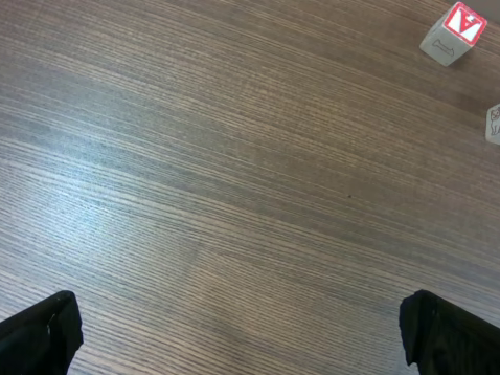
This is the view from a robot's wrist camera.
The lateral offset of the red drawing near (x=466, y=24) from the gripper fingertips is 17.2 cm right.
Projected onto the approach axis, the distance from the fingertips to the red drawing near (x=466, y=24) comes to 22.5 cm.
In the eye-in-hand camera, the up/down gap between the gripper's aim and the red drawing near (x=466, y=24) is 7.2 cm up.
